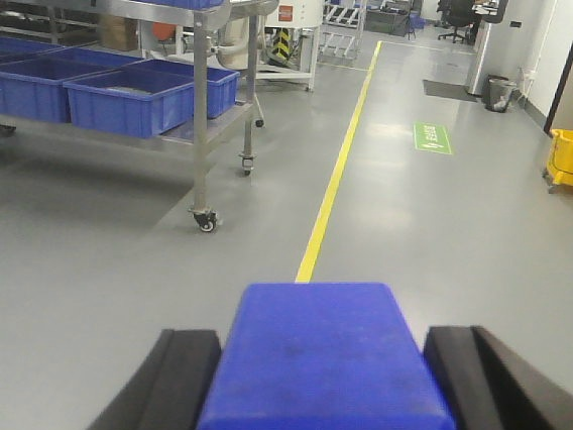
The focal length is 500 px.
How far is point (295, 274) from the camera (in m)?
1.940
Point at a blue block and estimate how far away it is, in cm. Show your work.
Pixel: (326, 396)
Edge pixels: (213, 384), (436, 384)
Size in pixels = 436 − 213 = 223 px
Real size ≈ 3.9 cm
Distance from the camera = focal length × real size / size in pixels = 500 × 3.9 / 223 = 8.7 cm
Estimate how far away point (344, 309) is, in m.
0.109
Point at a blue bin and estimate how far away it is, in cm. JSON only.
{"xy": [106, 103], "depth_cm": 186.5}
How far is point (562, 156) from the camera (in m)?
2.990
